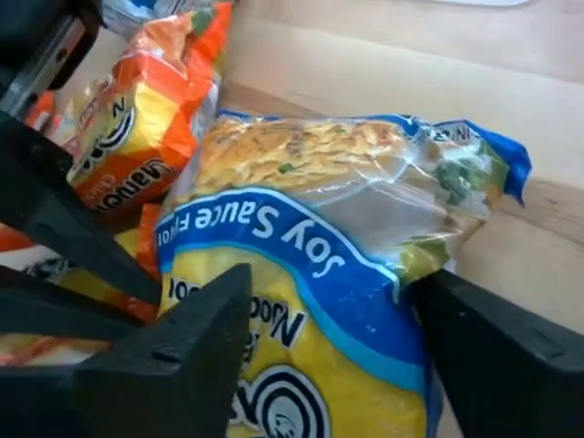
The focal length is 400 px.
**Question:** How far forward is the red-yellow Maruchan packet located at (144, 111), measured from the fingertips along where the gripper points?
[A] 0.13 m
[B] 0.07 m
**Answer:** [B]

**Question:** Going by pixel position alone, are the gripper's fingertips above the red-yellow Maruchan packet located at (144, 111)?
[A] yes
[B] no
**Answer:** [B]

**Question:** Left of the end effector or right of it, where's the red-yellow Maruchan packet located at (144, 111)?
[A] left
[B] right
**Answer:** [A]

